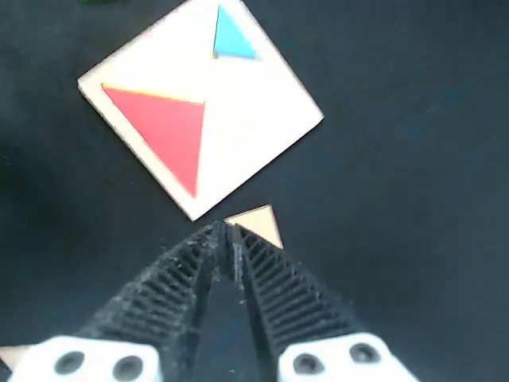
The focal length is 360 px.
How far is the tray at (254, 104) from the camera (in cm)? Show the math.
Real span ~ 12.2 cm
Edge pixels: (147, 29), (259, 170)
Span in the image = sqrt((259 - 147)**2 + (170 - 29)**2) = 180 px
Depth = focal length * real span / span in the image = 360 * 12.2 / 180 = 24.4 cm
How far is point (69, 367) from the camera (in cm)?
7.3
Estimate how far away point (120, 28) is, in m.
0.24
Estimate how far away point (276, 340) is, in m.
0.08
